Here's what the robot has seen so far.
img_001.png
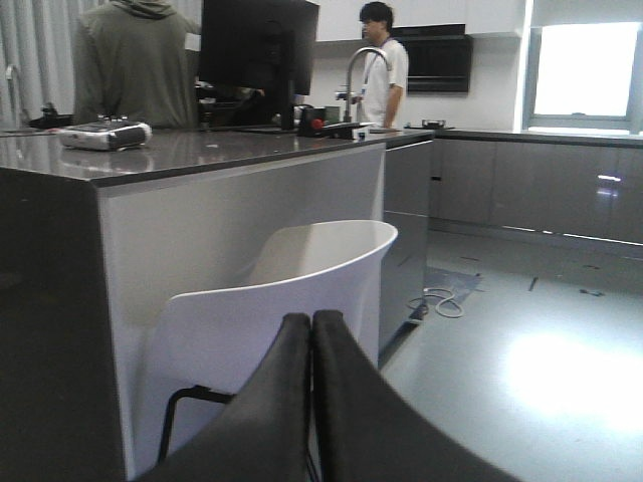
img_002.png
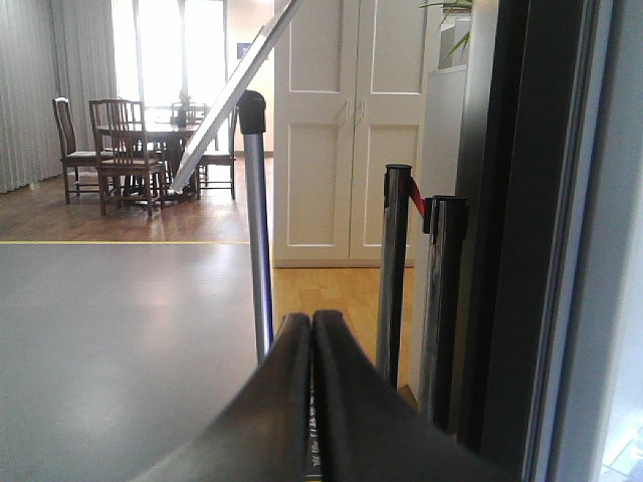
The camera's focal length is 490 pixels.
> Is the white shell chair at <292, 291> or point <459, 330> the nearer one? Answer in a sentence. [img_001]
The closer one is the white shell chair at <292, 291>.
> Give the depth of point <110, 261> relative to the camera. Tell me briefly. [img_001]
0.774m, roughly.
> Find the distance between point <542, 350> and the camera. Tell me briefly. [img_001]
Depth: 2.246m.
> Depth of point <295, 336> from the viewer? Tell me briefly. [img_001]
Maybe 0.101m.
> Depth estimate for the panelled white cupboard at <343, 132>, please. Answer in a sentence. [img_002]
Its depth is about 3.150m.
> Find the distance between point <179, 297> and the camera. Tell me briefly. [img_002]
2.789m or so.
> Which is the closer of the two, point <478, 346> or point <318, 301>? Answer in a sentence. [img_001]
Point <318, 301> is the nearer one.
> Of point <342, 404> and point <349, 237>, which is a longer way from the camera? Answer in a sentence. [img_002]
Point <349, 237> is further.
